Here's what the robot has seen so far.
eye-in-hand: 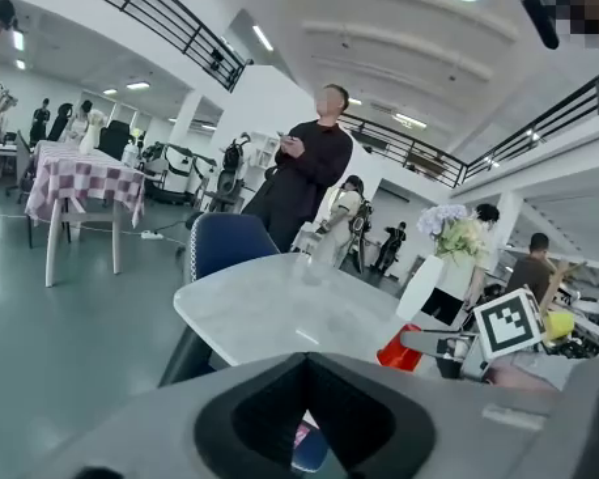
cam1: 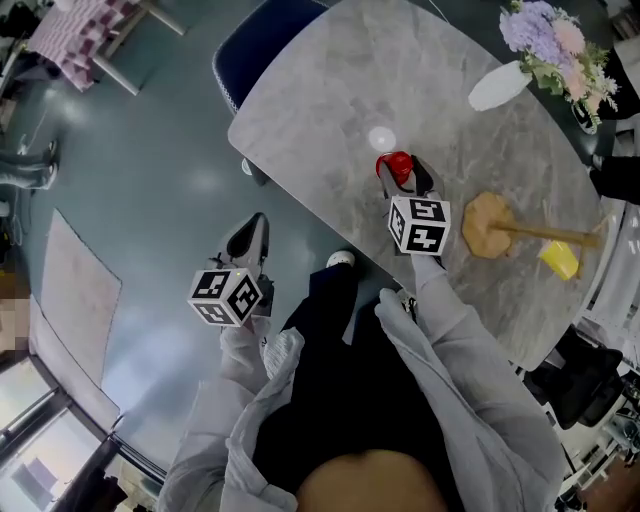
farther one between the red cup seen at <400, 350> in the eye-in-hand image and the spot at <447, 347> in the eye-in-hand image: the red cup seen at <400, 350> in the eye-in-hand image
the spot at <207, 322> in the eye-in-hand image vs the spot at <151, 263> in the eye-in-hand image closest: the spot at <207, 322> in the eye-in-hand image
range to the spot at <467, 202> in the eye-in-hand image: 316.4 cm
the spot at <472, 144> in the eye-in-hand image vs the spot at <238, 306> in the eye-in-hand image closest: the spot at <238, 306> in the eye-in-hand image
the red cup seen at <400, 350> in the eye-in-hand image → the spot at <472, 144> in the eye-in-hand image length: 604.0 cm
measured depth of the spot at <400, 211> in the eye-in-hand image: 494.0 cm
